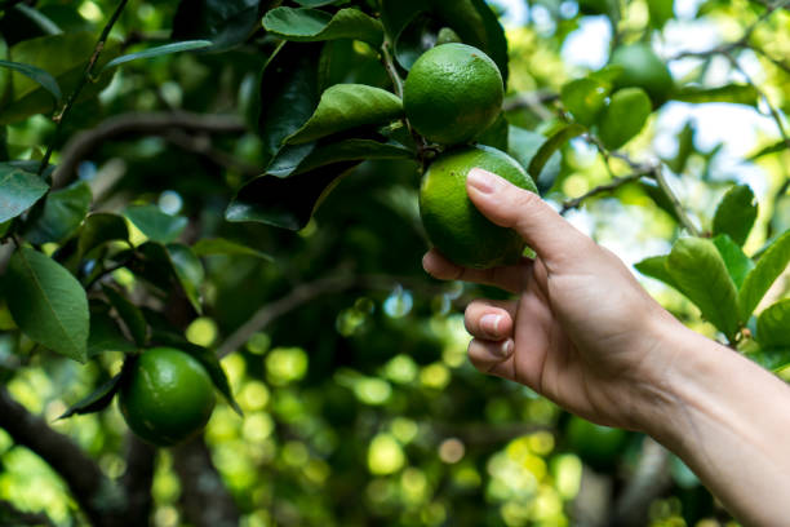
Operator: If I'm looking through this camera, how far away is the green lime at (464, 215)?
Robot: approx. 53.8 cm
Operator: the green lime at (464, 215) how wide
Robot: approx. 5.8 cm
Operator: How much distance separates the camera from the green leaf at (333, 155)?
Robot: approx. 52.3 cm
